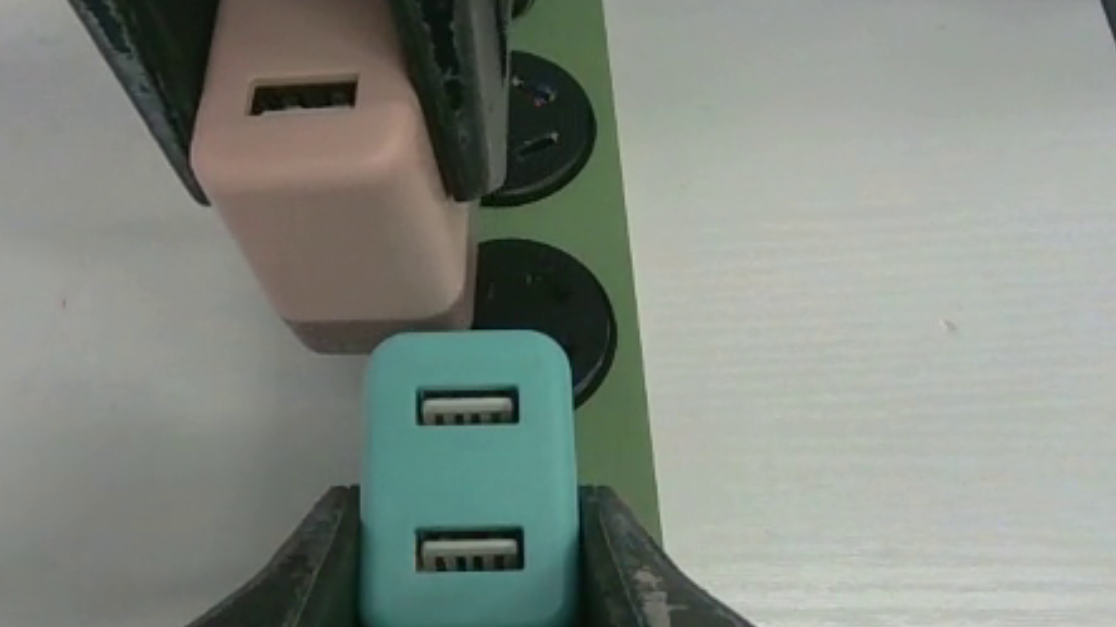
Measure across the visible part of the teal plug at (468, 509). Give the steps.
True size ≈ 2.5 cm
Endpoints: (361, 509), (578, 509)
Size in pixels = 578 - 361 = 217 px
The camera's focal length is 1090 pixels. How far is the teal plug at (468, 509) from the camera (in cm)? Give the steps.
Depth = focal length · true size / size in pixels = 1090 · 2.5 / 217 = 12.6 cm
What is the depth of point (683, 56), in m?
0.255
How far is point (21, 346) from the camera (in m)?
0.230
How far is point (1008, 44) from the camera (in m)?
0.251
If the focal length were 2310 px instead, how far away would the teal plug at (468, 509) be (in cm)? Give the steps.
Depth = focal length · true size / size in pixels = 2310 · 2.5 / 217 = 26.6 cm
